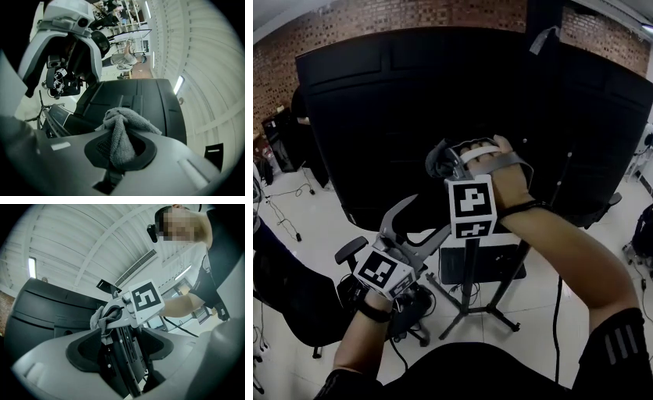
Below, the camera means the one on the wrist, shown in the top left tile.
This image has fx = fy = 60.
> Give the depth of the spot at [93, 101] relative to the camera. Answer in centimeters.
Roughly 38.8 centimeters.
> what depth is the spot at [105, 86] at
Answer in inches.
I'd say 19.1 inches.
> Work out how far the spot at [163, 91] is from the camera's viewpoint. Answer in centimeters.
Approximately 32.4 centimeters.
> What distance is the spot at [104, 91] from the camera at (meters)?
Maybe 0.436 meters.
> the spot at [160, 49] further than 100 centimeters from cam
yes
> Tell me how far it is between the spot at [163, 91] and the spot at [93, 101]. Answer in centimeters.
approx 48.2 centimeters
